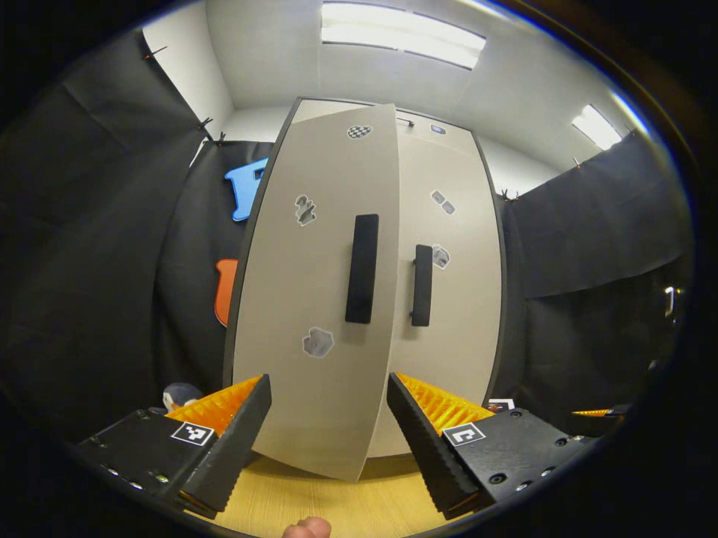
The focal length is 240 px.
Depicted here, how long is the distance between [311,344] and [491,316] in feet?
1.110

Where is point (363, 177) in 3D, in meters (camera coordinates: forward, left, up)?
(0.353, -0.009, 0.164)

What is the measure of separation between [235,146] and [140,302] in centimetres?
88.1

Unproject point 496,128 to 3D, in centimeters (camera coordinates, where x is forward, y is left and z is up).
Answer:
(149.5, -125.0, 139.3)

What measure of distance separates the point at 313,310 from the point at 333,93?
1.938 m

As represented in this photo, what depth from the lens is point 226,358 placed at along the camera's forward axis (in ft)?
1.065

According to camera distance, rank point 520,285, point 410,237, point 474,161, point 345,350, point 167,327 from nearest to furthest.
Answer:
point 345,350 < point 410,237 < point 474,161 < point 167,327 < point 520,285

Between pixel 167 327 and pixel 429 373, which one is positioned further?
pixel 167 327

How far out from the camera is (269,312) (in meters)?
0.332

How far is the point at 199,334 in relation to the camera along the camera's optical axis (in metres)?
0.668

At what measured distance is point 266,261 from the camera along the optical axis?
0.354m

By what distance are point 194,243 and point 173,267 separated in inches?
5.04

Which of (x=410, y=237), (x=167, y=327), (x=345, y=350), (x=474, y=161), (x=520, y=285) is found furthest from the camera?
(x=520, y=285)

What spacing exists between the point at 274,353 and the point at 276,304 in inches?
3.27

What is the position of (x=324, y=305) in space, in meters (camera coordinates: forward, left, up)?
(0.319, 0.047, -0.057)

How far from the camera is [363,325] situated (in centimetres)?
30.1

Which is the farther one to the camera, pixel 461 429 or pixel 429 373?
pixel 429 373

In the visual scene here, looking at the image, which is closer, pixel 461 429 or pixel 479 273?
pixel 461 429

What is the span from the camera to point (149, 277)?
1.817 ft

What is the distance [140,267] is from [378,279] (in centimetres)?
72.8

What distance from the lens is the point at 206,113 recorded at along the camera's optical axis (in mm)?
1068

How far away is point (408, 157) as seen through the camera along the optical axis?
437 millimetres

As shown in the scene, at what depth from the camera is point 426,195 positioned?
0.420 meters
